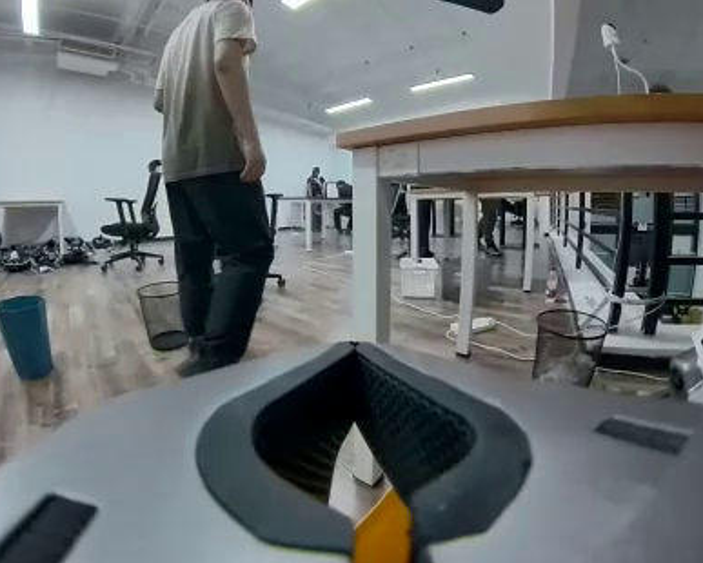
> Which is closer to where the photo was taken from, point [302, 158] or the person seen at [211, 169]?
the person seen at [211, 169]
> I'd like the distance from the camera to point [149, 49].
2.8 metres
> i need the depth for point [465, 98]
4.7 metres
